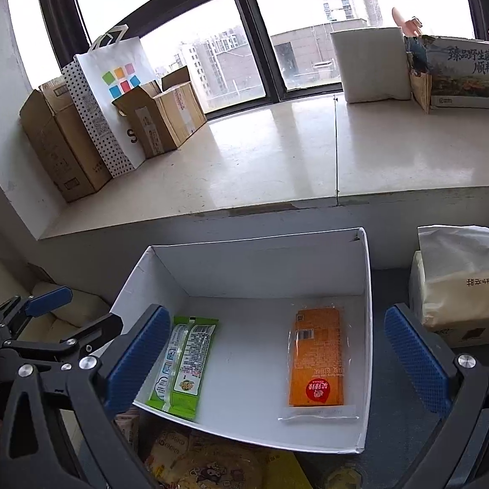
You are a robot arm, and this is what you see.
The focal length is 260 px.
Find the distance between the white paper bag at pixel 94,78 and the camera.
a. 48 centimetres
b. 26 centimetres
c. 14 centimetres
a

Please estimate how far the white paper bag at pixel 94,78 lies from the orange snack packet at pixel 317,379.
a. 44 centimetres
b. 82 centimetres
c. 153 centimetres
b

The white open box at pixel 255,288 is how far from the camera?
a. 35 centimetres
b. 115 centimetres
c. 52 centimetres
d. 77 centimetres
a

